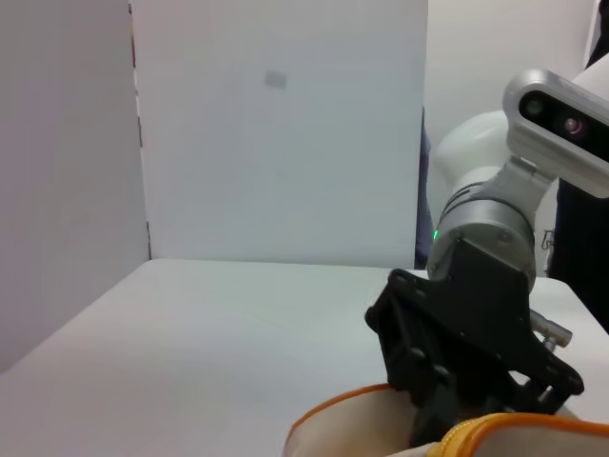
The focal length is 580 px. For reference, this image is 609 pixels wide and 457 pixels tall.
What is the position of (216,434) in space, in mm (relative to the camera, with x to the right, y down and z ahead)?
(-66, 165, 472)

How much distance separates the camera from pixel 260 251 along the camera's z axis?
0.88 metres

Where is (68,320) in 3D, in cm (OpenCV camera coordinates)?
(-26.9, 10.4, 68.2)

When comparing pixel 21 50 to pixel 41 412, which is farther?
pixel 21 50

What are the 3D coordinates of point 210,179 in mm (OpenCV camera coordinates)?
(-130, -77, 859)

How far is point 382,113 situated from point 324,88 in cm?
8.6

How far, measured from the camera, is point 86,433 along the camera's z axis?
47.6 cm

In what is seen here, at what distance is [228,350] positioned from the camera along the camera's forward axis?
0.61 metres

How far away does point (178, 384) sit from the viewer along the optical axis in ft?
1.79

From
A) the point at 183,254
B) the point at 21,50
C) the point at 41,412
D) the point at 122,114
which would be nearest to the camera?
the point at 41,412

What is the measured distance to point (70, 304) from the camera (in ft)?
2.25

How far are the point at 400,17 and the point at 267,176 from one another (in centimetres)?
27.9

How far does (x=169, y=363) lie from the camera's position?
0.58m

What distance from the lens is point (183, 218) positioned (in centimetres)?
88.2

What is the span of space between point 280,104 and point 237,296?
10.89 inches

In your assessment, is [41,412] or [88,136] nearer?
[41,412]

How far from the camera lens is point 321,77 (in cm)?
79.7

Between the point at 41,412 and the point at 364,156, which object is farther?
the point at 364,156

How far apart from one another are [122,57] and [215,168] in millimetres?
194

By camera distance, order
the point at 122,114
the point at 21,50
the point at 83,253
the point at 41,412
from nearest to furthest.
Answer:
the point at 41,412, the point at 21,50, the point at 83,253, the point at 122,114

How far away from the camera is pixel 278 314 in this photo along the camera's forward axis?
2.269 feet

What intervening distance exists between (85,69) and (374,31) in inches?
14.54

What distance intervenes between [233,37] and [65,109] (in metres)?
0.26
